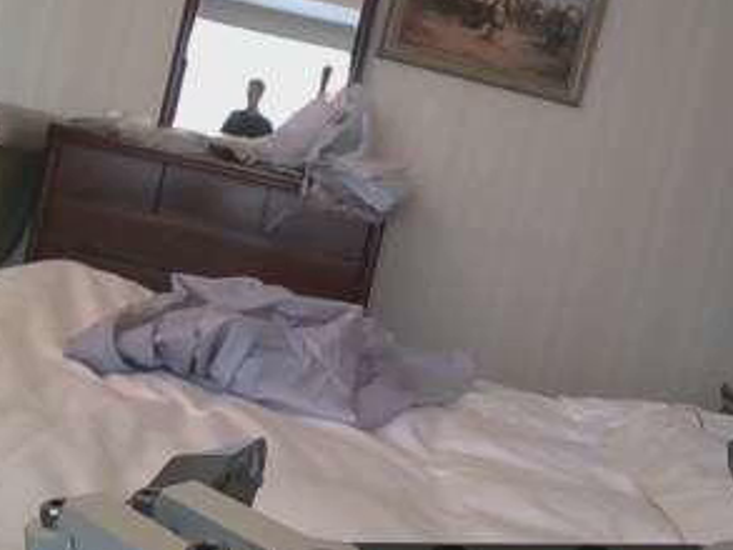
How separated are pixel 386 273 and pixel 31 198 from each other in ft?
4.189

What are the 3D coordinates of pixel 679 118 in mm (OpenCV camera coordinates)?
(1153, -579, 3522)

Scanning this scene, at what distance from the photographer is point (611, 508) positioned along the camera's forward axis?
1.055 m

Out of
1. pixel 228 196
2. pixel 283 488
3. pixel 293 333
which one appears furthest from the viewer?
pixel 228 196

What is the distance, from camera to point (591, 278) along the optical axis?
3588 mm

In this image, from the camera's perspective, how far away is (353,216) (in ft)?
10.392

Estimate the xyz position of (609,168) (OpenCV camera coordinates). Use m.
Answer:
(0.895, -0.394, 3.554)

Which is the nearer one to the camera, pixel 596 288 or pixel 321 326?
pixel 321 326

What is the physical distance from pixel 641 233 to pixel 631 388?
1.899ft

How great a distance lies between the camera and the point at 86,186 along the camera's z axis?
322.5 centimetres

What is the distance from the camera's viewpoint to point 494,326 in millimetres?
3624

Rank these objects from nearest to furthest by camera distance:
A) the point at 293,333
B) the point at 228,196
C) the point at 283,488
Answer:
the point at 283,488, the point at 293,333, the point at 228,196

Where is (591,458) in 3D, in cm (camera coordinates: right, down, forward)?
(30.4, 24.7, 131.5)

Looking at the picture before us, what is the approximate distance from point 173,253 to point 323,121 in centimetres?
64.5

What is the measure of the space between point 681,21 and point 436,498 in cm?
294.5

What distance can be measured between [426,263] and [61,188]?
4.204 ft

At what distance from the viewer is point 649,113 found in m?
3.529

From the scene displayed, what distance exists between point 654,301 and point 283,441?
2.762m

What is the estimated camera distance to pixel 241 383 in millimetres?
1256

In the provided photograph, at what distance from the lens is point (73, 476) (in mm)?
843

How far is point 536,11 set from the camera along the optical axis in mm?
3522

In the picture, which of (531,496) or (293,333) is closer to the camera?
(531,496)

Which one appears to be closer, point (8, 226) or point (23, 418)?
point (23, 418)
